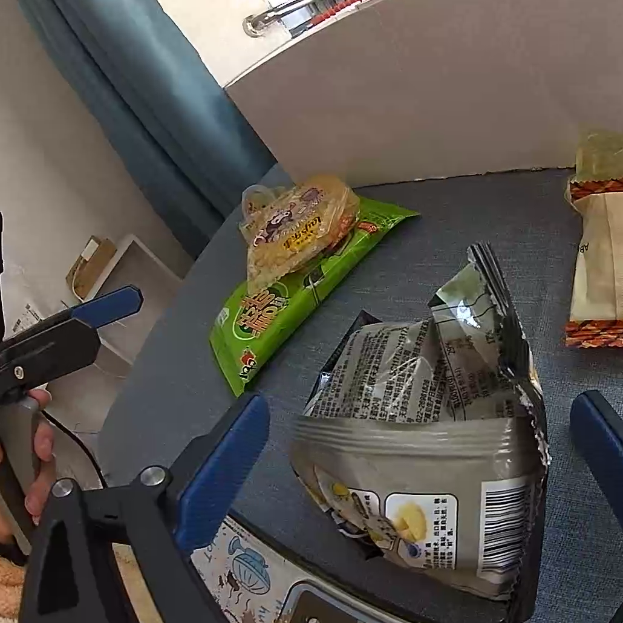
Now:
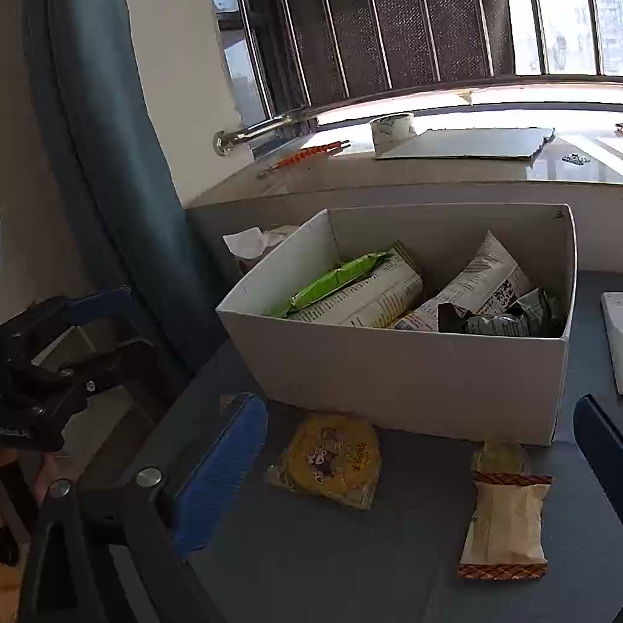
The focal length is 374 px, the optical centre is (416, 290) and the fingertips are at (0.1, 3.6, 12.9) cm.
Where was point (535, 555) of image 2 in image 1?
out of view
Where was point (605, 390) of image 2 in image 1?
out of view
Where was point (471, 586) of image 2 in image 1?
[595, 360]
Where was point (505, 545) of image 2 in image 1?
out of view
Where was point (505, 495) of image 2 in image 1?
out of view
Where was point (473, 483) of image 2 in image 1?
[572, 208]
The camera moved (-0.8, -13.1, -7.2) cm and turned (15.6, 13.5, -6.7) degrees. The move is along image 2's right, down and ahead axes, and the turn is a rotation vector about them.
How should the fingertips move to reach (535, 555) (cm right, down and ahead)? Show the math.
Match in image 1: out of view, so can't triangulate
Estimated depth ≈ 19.1 cm
Right of the camera ≈ 7.9 cm
Down from the camera ≈ 17.4 cm
Offset = (right, down, depth) − fingertips = (7.9, 17.4, 19.1) − (0.1, 3.6, 12.9) = (7.8, 13.8, 6.2) cm
Would closing now pinch that exact spot? no
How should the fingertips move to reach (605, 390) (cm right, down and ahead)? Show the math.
Match in image 1: out of view, so can't triangulate
Estimated depth ≈ 30.1 cm
Right of the camera ≈ 17.3 cm
Down from the camera ≈ 9.1 cm
Offset = (right, down, depth) − fingertips = (17.3, 9.1, 30.1) − (0.1, 3.6, 12.9) = (17.2, 5.5, 17.2) cm
Would closing now pinch that exact spot? no
